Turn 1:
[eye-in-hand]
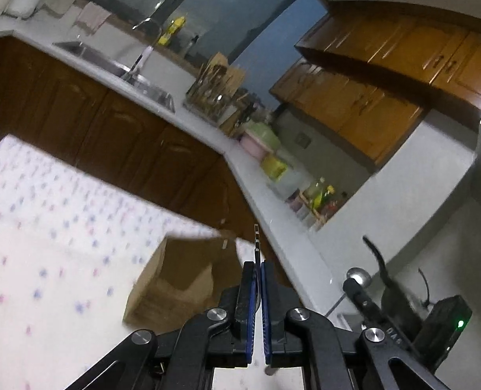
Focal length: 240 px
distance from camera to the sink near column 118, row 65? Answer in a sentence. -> The sink near column 118, row 65 appears at a camera distance of 120.6cm.
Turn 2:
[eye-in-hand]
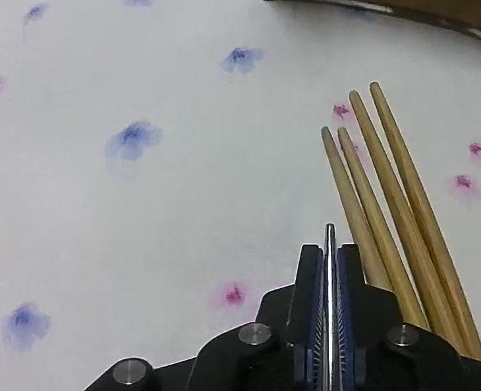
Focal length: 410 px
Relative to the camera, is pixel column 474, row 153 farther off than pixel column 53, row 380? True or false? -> True
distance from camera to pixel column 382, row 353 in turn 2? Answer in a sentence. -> From where the picture was taken, pixel column 382, row 353 in turn 2 is about 7.0cm away.
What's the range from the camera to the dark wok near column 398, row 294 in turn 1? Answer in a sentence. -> The scene depth at the dark wok near column 398, row 294 in turn 1 is 59.0cm.
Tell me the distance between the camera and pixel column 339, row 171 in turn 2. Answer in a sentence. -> The camera sees pixel column 339, row 171 in turn 2 at a depth of 14.5cm.
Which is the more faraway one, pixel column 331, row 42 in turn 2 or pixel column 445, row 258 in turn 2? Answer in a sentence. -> Of pixel column 331, row 42 in turn 2 and pixel column 445, row 258 in turn 2, the one sitting further away is pixel column 331, row 42 in turn 2.
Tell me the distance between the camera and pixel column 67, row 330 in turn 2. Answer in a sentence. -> The estimated depth of pixel column 67, row 330 in turn 2 from the camera is 12.1cm.
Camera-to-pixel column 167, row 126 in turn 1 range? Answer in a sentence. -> Along the camera's viewing axis, pixel column 167, row 126 in turn 1 is 116.3cm out.
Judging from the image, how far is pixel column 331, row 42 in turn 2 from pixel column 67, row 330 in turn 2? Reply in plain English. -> Straight-line distance, pixel column 331, row 42 in turn 2 to pixel column 67, row 330 in turn 2: 16.2cm.
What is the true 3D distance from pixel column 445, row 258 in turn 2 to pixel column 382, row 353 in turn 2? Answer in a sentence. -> Going straight from pixel column 445, row 258 in turn 2 to pixel column 382, row 353 in turn 2 covers 7.0cm.
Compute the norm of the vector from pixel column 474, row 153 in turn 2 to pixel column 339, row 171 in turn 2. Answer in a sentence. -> Taking depth into account, pixel column 474, row 153 in turn 2 and pixel column 339, row 171 in turn 2 are 6.0cm apart.
